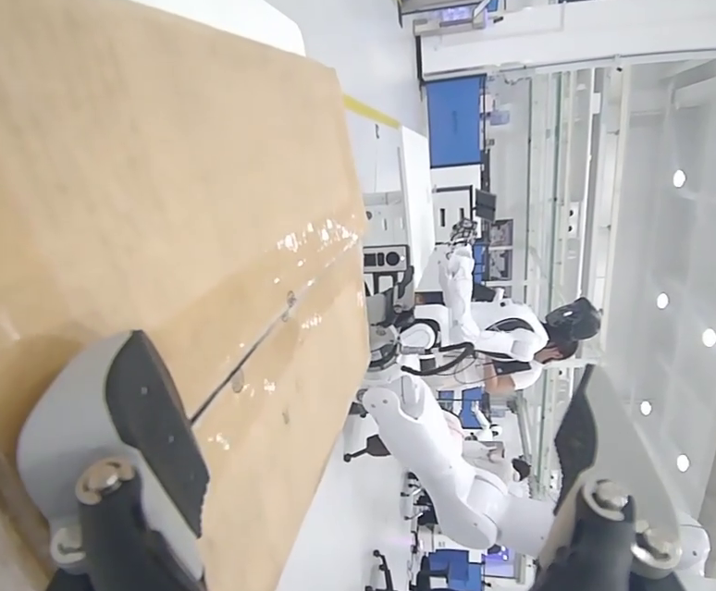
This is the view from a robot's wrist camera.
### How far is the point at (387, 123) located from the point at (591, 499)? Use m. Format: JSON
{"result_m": 4.575}

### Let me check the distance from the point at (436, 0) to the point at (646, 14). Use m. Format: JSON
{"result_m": 2.075}

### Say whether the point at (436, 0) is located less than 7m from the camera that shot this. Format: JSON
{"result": true}

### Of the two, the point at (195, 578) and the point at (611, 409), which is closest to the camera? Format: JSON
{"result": "point at (195, 578)"}

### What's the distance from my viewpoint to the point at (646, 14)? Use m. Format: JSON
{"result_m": 4.281}

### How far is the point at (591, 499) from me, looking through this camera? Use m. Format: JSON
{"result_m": 0.076}

